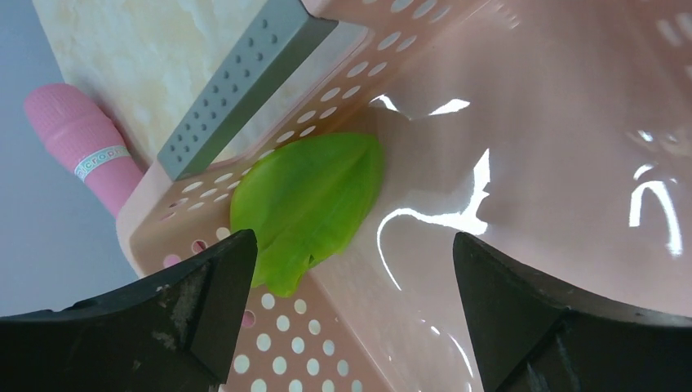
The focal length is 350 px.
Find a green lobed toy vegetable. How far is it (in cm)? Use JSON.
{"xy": [306, 193], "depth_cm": 14.7}
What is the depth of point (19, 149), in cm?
30.1
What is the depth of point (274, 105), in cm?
12.9
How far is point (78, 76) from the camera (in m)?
0.27
